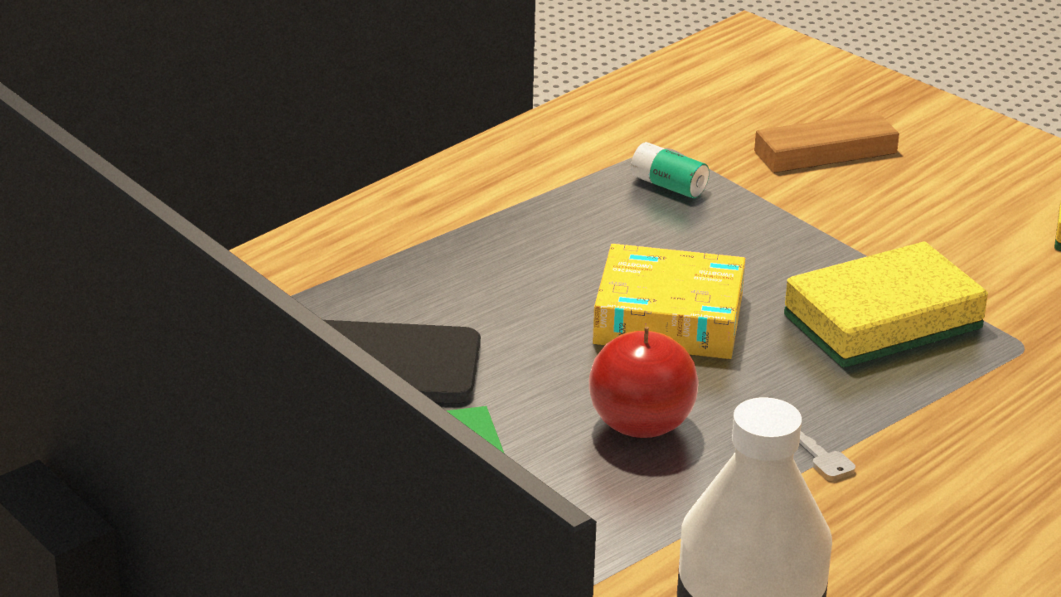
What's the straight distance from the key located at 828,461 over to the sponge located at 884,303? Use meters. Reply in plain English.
I'd say 0.15 metres.

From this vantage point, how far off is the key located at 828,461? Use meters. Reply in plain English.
Roughly 1.35 metres.

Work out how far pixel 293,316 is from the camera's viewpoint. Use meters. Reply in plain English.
That's 0.68 metres.

